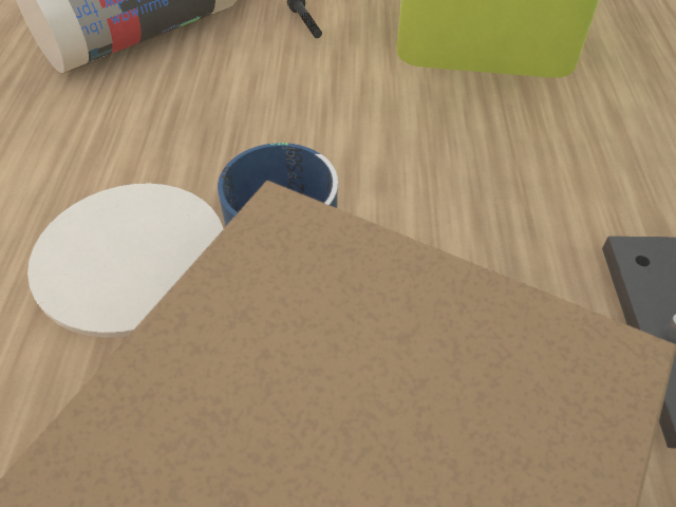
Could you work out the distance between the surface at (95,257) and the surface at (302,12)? ~22cm
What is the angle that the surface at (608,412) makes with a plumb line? ~90 degrees
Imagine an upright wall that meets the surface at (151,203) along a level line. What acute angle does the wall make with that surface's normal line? ~0 degrees
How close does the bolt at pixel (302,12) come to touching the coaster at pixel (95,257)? ~15cm
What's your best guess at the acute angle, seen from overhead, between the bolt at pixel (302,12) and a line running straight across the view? ~68 degrees
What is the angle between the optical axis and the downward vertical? ~40 degrees
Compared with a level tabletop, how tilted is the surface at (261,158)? ~89 degrees
